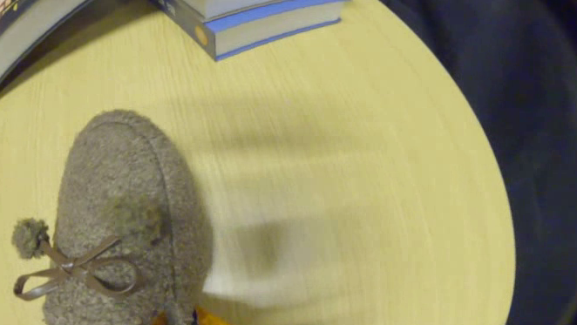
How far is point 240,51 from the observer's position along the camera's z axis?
233mm

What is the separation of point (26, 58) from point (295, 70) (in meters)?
0.29

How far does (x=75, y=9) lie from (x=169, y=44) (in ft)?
0.33

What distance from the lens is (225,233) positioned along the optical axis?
0.544 feet

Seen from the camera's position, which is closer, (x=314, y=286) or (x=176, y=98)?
(x=314, y=286)

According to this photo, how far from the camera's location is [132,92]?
0.20 metres

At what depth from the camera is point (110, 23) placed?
22.3 cm

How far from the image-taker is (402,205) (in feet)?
0.67

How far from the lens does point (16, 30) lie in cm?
12.7

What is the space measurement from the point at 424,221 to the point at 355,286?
0.08m

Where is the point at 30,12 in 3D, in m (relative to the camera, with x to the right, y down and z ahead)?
(-0.191, -0.161, 0.125)

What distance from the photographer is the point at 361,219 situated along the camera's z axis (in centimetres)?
19.1

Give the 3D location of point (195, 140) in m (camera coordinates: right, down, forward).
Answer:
(-0.064, -0.018, 0.189)

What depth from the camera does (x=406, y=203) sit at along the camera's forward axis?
0.678 ft

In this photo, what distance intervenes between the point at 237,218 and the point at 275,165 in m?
0.05

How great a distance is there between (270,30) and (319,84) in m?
0.07

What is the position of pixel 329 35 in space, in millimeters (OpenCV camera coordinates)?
(56, -156, 274)

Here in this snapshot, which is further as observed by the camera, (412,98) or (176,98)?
(412,98)

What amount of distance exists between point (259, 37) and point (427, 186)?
207 millimetres

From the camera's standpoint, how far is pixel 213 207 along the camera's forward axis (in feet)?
0.56
